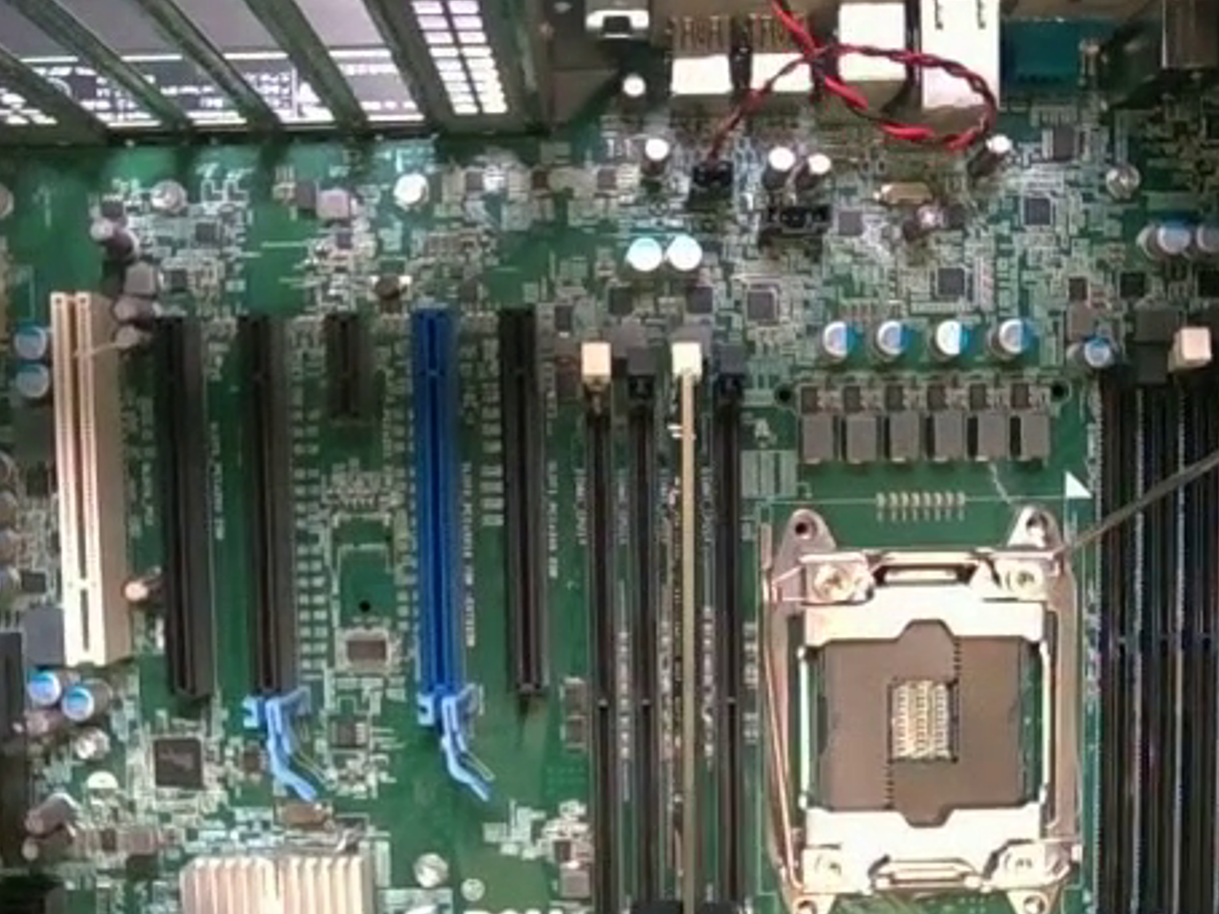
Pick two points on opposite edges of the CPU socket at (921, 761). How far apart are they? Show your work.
Real span ≈ 8.4 cm
Endpoints: (919, 552), (923, 895)
Span in the image = √((923 − 919)² + (895 − 552)²) = 343 px
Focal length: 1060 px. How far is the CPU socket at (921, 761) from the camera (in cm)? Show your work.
Depth = focal length × real span ÷ span in the image = 1060 × 8.4 ÷ 343 = 26.0 cm
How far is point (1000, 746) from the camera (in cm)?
25.8
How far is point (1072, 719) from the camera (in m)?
0.258
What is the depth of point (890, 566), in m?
0.255
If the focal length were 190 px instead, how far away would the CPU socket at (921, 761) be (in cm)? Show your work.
Depth = focal length × real span ÷ span in the image = 190 × 8.4 ÷ 343 = 4.7 cm
